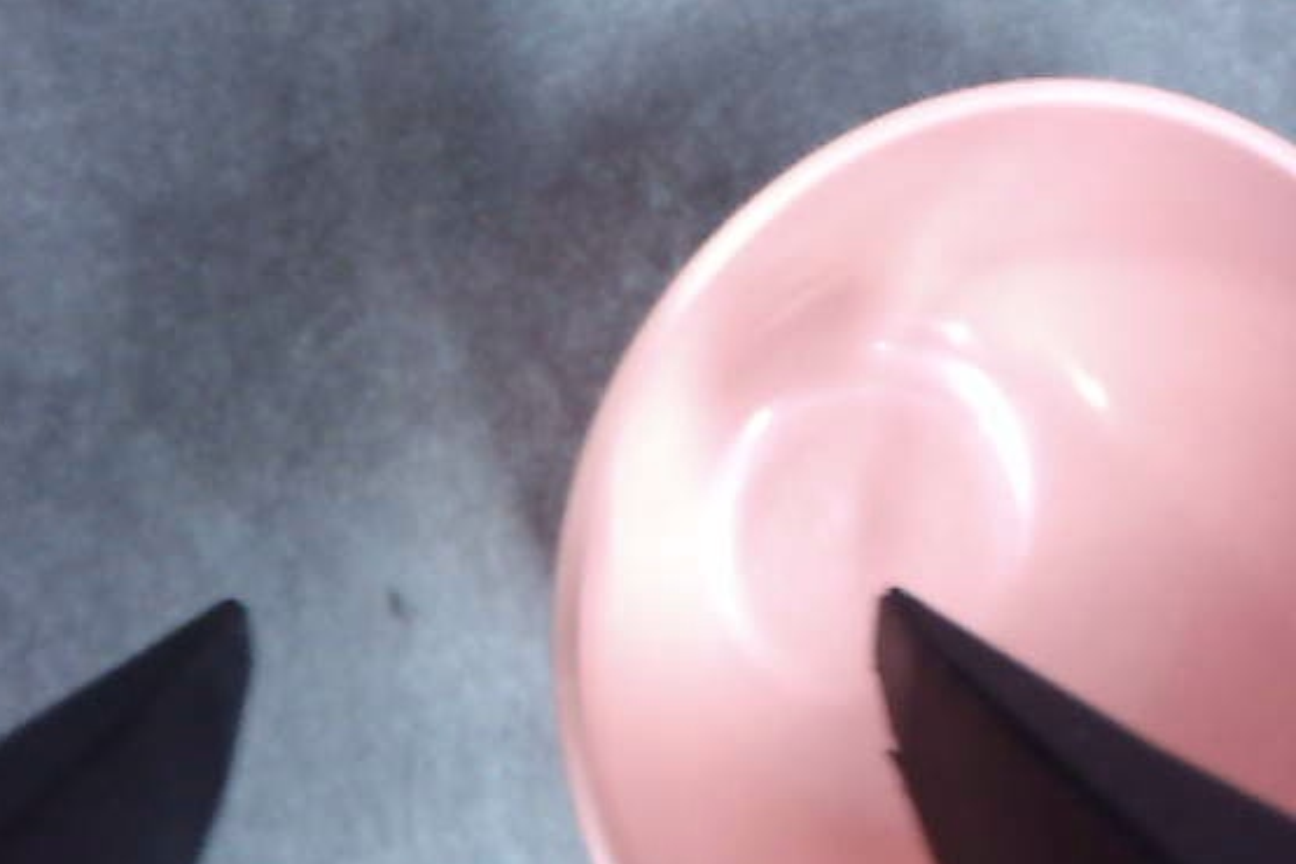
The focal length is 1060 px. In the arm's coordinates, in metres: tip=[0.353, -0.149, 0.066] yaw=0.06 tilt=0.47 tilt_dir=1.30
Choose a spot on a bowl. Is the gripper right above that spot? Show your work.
Bowl: at (977, 367)
Where the gripper would land: (574, 625)
Gap right in the image ≈ 0.068 m
Gap up in the image ≈ 0.033 m
Image right, in the arm's axes = (cos(yaw), sin(yaw)) = (cos(0.06), sin(0.06)) = (0.998, 0.060)
Image up, in the arm's axes = (-sin(yaw), cos(yaw)) = (-0.060, 0.998)
Move = gap right × image right + gap up × image up = 0.068 × (0.998, 0.060) + 0.033 × (-0.060, 0.998) = (0.066, 0.037) m
New position = tip + move = (0.353, -0.149) + (0.066, 0.037) = (0.419, -0.112) m
Length of the move = √(0.066² + 0.037²) = 0.076 m
Lined up (within 0.02 m)? 0.076 ≥ 0.02, so no
